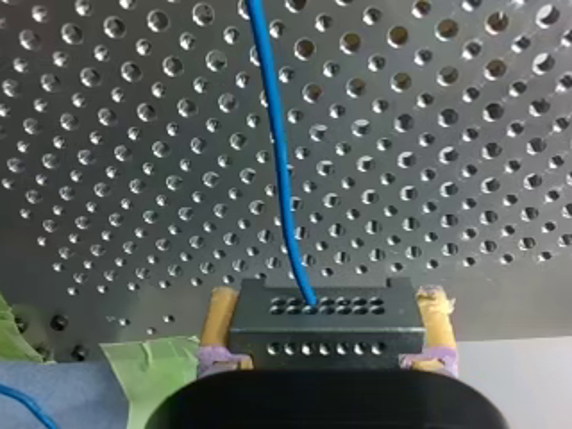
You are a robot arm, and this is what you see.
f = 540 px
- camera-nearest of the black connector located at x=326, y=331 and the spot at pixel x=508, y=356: The black connector located at x=326, y=331.
